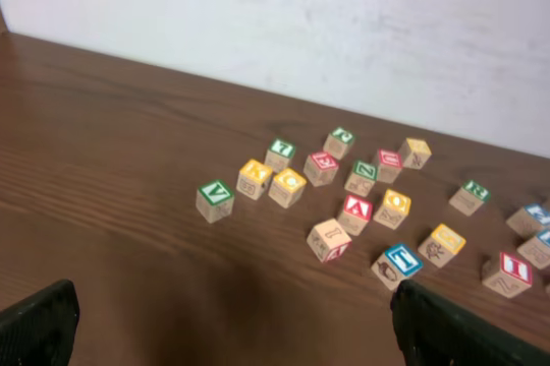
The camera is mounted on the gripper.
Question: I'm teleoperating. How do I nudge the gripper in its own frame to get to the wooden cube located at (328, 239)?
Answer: 3.8 inches right, 4.9 inches down, 8.0 inches forward

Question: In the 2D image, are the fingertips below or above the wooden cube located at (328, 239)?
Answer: below

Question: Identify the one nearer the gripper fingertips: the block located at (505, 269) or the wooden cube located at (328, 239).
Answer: wooden cube

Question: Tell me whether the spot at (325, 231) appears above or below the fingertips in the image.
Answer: above

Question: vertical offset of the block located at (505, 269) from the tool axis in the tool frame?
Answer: 6.2 inches down

